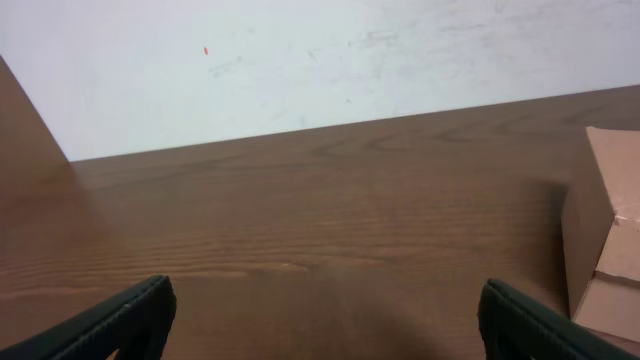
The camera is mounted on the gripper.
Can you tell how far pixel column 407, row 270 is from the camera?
It's about 31 centimeters away.
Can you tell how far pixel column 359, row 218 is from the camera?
It's about 38 centimeters away.
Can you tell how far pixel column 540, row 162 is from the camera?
It's about 42 centimeters away.
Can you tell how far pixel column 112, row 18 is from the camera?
It's about 50 centimeters away.
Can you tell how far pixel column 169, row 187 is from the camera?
It's about 51 centimeters away.
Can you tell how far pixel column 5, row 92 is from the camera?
It's about 55 centimeters away.
